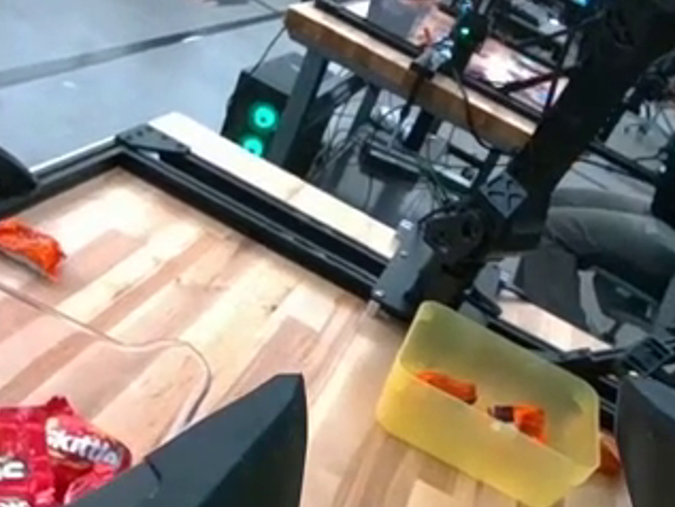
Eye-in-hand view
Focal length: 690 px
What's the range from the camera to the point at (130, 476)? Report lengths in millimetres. 72 millimetres.
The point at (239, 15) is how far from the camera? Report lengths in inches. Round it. 182 inches.
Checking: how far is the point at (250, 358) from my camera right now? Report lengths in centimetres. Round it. 59 centimetres.
